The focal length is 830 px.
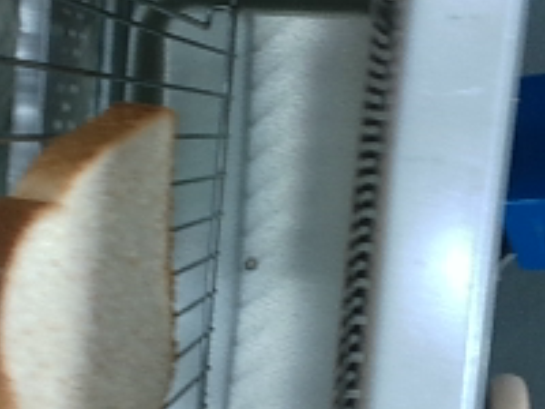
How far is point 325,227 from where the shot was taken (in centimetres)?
39.6

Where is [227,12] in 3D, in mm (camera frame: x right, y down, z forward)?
(-21, -90, 384)

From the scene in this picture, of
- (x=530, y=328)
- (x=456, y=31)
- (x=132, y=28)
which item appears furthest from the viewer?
(x=530, y=328)

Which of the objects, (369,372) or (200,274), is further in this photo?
(200,274)

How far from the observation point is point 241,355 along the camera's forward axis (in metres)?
0.409

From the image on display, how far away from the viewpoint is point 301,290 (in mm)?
401

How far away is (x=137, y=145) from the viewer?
0.754 feet

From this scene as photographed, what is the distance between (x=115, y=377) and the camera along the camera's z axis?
23.8cm

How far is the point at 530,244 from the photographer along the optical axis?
26.8 cm

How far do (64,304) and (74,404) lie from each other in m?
0.030

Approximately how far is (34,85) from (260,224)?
145 mm

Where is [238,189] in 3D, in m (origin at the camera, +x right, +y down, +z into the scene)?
(-0.016, -0.007, 0.400)

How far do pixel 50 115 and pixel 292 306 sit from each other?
0.160 meters

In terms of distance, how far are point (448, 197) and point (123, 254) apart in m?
0.096

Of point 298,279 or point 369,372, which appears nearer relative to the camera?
point 369,372

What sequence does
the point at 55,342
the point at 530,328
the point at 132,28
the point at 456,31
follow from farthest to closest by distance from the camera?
the point at 530,328 → the point at 132,28 → the point at 55,342 → the point at 456,31

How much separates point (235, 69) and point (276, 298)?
0.366ft

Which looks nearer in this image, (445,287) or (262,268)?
(445,287)

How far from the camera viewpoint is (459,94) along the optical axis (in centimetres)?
17.6

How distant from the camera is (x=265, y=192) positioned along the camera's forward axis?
399 millimetres

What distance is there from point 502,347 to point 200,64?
255mm

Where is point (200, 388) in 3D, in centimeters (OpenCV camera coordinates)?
(-3.5, 8.9, 40.7)

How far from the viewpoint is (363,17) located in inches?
14.88
